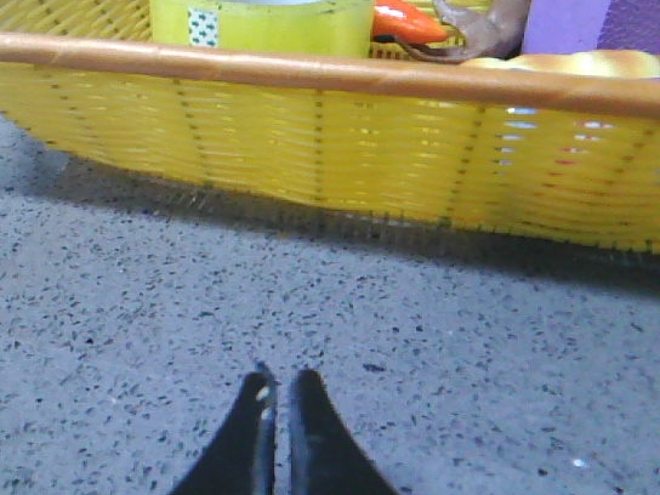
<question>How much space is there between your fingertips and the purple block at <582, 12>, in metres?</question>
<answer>Distance is 0.265 m.</answer>
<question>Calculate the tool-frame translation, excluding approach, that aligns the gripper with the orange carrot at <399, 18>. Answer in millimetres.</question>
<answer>You'd move 73 mm to the right and 76 mm up.</answer>
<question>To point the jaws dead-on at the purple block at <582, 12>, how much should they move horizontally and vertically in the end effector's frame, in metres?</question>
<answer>The sideways and vertical offset from the gripper's axis to the purple block at <582, 12> is 0.148 m to the right and 0.077 m up.</answer>
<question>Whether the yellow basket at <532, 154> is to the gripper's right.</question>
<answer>yes</answer>
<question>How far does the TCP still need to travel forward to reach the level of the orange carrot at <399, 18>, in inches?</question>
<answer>10.4 in in the pointing direction.</answer>
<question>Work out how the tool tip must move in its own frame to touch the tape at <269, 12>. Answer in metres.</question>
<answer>Using the gripper's own axes, the move from the fingertips to the tape at <269, 12> is 0.001 m to the left, 0.077 m up and 0.172 m forward.</answer>
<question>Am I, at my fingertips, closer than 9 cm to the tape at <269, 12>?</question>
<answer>no</answer>
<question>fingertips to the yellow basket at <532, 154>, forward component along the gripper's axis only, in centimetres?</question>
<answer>7.4 cm forward.</answer>
